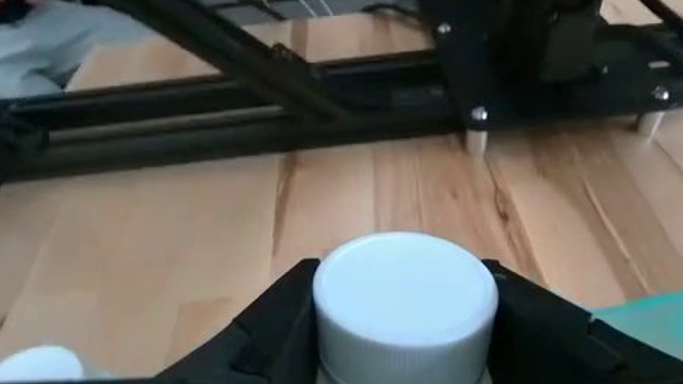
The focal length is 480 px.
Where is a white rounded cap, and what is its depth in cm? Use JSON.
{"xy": [405, 293], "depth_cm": 8.7}
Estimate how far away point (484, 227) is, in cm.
24.7
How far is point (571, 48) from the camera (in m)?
0.27
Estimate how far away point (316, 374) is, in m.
0.09
